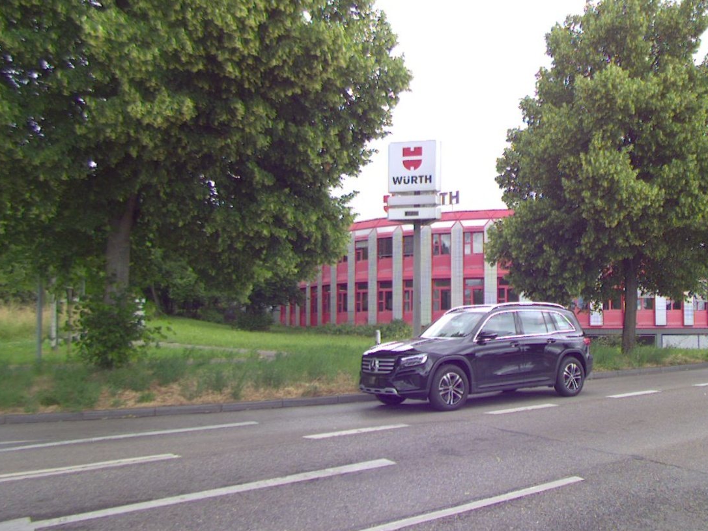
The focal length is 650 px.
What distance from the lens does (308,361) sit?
13.3 metres

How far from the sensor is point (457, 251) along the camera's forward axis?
39.9 metres

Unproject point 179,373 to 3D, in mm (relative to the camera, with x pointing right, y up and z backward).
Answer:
(-3191, -1953, -12552)

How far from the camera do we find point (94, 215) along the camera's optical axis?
1224cm

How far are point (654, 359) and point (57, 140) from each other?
606 inches

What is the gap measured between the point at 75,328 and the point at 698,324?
37148mm

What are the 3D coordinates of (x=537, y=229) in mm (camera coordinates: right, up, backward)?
(5465, 1054, -18682)

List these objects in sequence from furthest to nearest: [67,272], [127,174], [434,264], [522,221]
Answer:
[434,264]
[522,221]
[67,272]
[127,174]

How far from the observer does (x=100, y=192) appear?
1201 cm

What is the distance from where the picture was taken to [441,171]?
26989 mm

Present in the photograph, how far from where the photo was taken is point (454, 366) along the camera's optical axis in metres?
9.86

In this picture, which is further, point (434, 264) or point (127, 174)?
point (434, 264)

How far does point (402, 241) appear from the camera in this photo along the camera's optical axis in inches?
1662

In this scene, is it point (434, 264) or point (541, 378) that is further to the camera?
point (434, 264)

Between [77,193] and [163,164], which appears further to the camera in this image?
[77,193]

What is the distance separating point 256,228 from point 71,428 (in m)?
4.37

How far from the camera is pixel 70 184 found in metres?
12.8

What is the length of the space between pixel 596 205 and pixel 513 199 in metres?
6.94

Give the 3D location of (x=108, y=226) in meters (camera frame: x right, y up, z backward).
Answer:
(-4.39, 0.66, -12.57)

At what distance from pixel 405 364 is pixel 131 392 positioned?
4.76m

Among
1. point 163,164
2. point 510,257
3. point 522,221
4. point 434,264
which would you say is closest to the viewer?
point 163,164

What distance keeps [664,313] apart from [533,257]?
23.5 m

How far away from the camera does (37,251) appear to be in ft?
41.1
